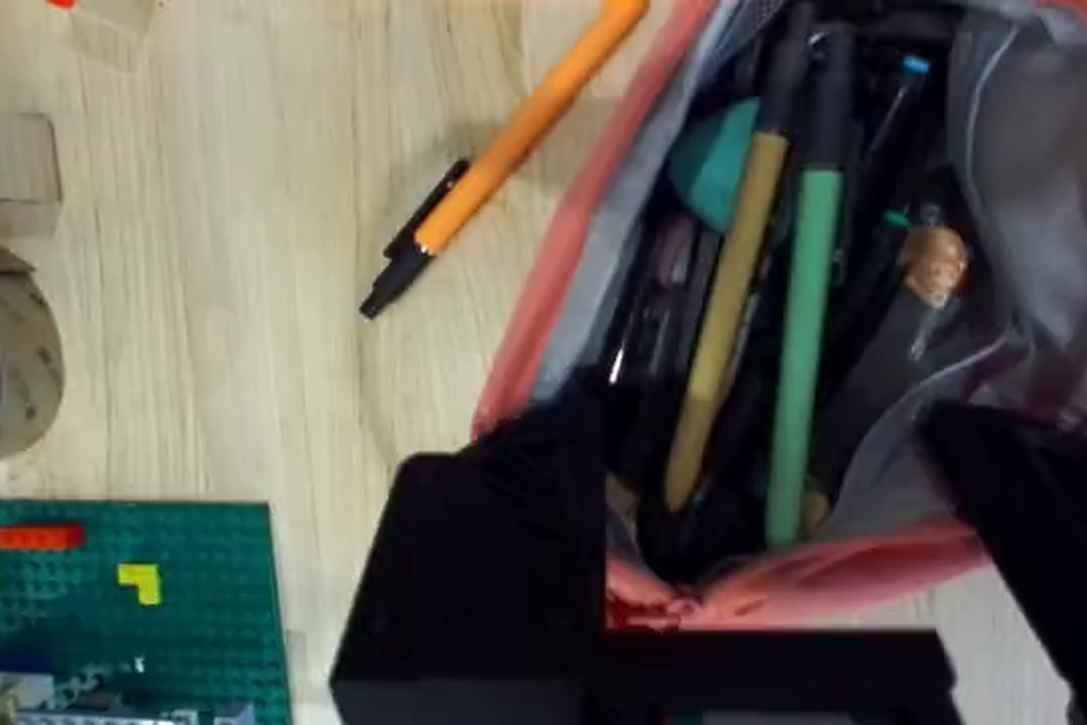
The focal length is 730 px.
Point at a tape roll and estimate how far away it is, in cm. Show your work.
Position in the image: (3, 363)
Edges: (13, 254), (13, 454)
Size in the image = 454 - 254 = 200 px
Real size: about 7.7 cm
Distance = focal length * real size / size in the image = 730 * 7.7 / 200 = 28.1 cm
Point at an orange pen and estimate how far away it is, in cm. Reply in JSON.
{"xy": [518, 141], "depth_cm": 23.9}
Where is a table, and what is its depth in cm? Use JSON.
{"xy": [224, 323], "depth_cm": 27.5}
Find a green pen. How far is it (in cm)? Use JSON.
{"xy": [806, 333], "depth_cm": 21.1}
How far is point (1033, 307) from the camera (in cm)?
17.5
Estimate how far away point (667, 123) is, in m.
0.201
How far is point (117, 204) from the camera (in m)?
0.274
